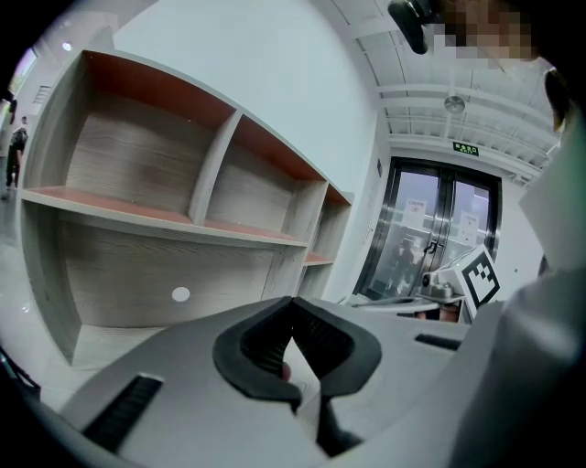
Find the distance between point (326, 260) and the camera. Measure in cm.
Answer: Approximately 56 centimeters.
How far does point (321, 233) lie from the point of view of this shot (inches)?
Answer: Approximately 27 inches.
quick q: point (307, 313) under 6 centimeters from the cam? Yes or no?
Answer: No.
